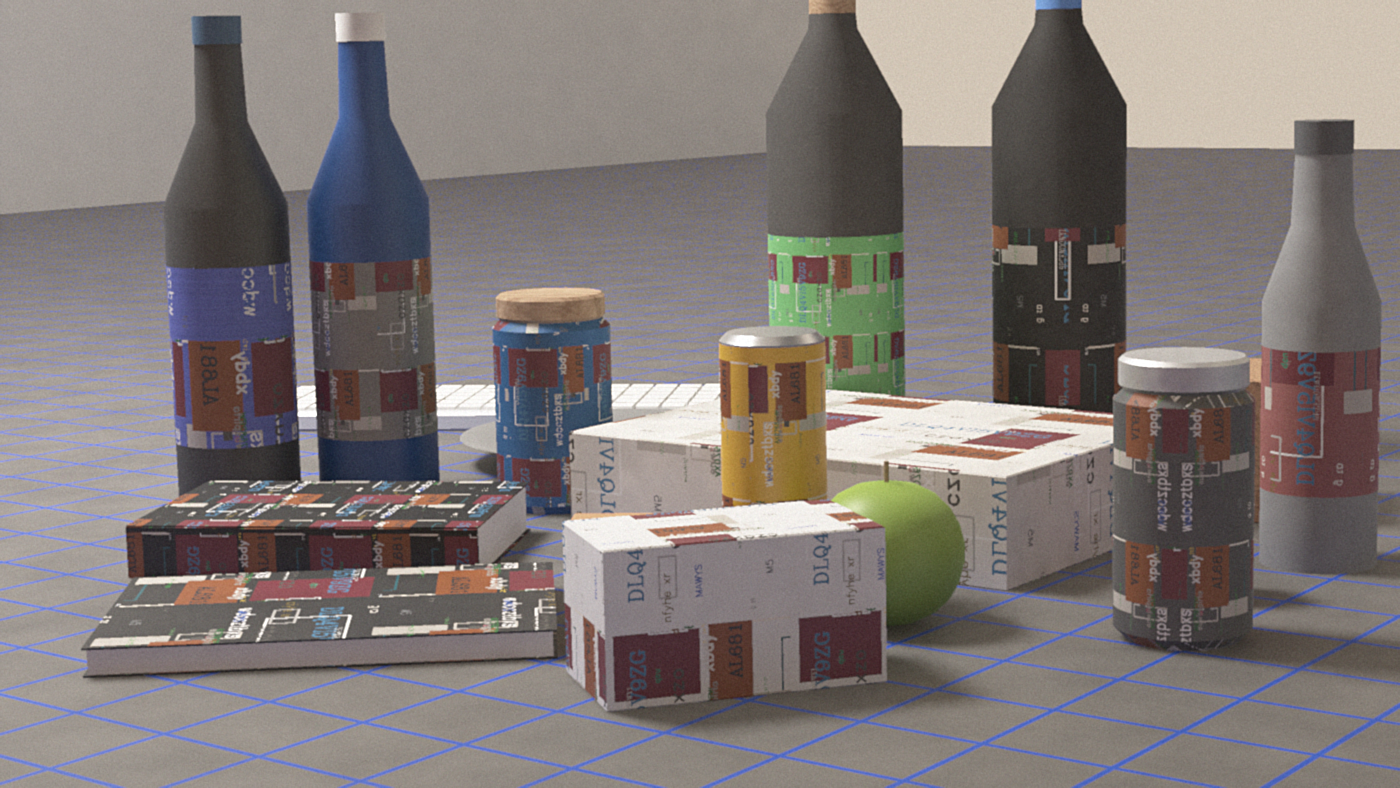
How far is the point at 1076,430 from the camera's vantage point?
131.9cm

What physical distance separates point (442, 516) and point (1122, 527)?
385mm

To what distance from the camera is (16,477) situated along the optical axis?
5.211 ft

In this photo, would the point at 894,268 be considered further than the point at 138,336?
No

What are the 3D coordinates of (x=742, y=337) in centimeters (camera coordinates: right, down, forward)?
(2.1, -2.8, 116.2)

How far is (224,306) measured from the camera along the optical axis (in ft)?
4.69

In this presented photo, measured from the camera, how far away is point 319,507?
130.5cm

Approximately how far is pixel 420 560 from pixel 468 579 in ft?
0.23

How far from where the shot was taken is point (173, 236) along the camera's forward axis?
1.43m

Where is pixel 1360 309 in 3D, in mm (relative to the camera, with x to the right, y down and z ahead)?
(335, -43, 1197)

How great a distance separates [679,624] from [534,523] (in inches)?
16.09

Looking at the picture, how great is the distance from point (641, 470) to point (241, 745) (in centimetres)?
41.4

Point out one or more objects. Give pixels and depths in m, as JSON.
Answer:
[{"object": "bottle", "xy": [838, 204], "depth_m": 1.485}, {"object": "jar", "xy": [1183, 498], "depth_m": 1.052}]

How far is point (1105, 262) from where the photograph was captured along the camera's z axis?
1.53 meters

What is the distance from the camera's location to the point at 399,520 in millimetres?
1263

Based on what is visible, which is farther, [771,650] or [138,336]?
[138,336]

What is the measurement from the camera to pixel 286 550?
1.25 m

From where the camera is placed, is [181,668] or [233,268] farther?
[233,268]
